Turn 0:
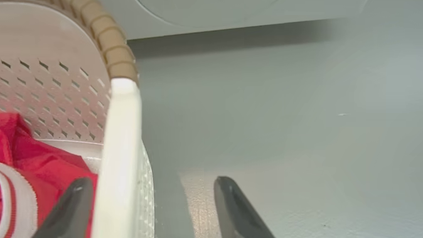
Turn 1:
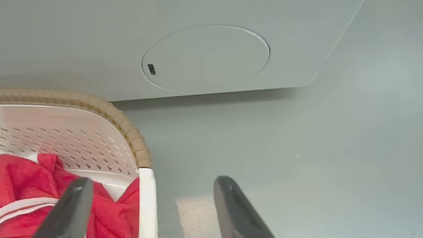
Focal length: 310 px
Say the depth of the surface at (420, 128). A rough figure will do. Maybe 0.34 m.
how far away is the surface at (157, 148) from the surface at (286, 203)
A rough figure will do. approx 0.15 m
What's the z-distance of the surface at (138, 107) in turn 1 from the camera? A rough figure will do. 0.37 m or so.
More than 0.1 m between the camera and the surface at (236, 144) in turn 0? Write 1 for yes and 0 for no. 1
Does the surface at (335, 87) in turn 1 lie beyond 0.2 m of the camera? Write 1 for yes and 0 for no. 1
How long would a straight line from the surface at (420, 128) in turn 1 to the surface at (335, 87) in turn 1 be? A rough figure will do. Close to 0.09 m.
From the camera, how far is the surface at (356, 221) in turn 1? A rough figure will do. 0.31 m or so.
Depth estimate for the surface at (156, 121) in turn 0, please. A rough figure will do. Approximately 0.27 m.
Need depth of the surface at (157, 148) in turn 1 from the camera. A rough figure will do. Its depth is about 0.35 m.
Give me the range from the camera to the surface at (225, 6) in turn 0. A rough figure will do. Depth: 0.25 m.
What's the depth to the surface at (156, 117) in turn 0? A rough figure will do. I'd estimate 0.27 m.
